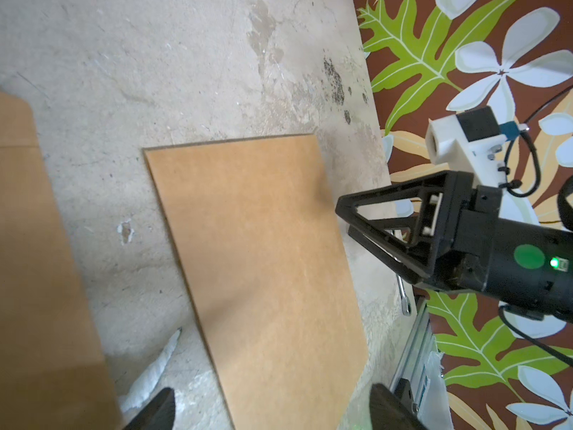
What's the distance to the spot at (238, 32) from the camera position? Approx. 18.1 centimetres.
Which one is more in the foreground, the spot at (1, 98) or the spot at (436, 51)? The spot at (1, 98).
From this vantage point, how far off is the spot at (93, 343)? Approx. 9.3 centimetres.
